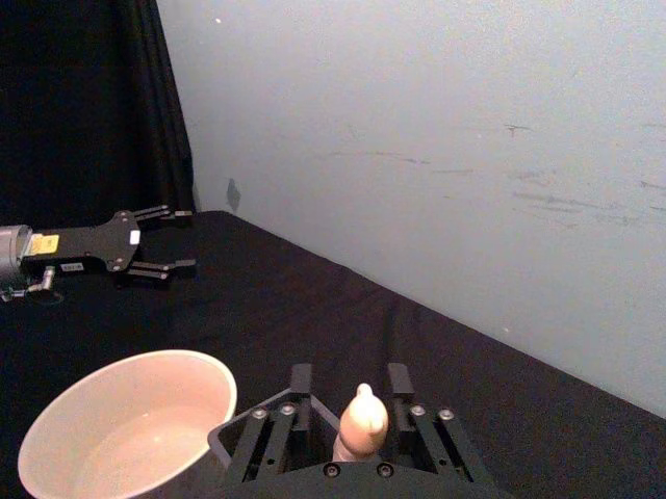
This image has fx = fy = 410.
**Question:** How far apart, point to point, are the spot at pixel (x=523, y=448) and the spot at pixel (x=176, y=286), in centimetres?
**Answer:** 47.7 cm

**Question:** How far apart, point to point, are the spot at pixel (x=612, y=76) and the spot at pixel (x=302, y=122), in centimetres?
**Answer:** 40.1 cm

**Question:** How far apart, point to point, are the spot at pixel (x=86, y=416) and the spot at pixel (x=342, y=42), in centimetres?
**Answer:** 46.4 cm

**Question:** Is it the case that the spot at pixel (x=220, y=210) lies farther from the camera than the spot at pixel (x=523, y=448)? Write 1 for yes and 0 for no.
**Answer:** 1

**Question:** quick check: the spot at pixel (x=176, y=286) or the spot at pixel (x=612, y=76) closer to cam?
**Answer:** the spot at pixel (x=612, y=76)

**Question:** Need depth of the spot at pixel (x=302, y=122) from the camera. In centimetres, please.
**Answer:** 60.5 cm

